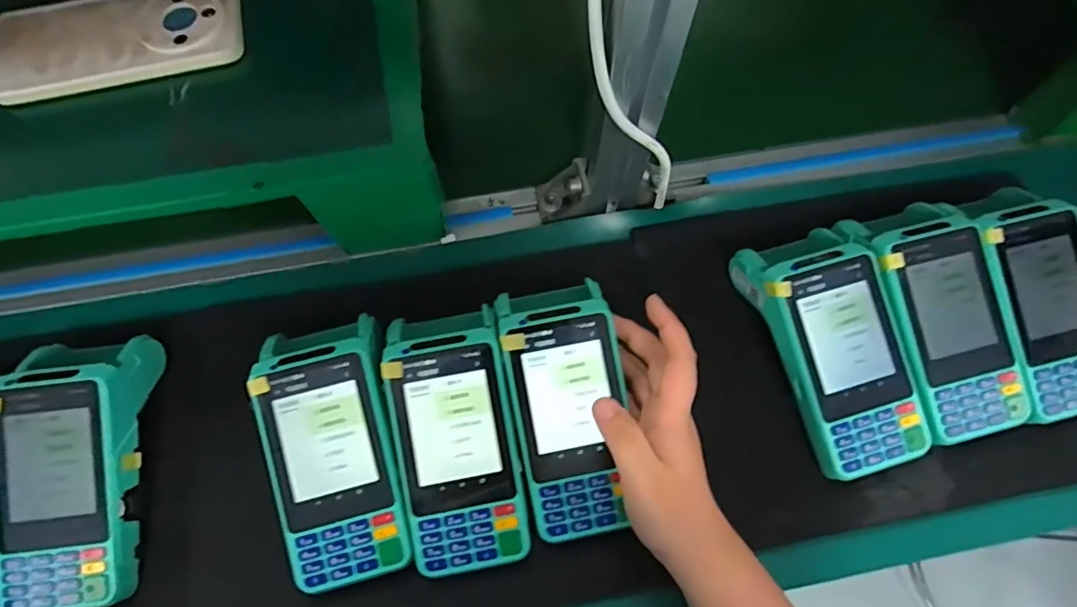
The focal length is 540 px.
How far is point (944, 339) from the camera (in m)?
0.351
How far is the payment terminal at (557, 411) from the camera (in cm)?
36.4
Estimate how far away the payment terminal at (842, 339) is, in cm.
37.4
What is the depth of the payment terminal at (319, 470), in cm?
36.2
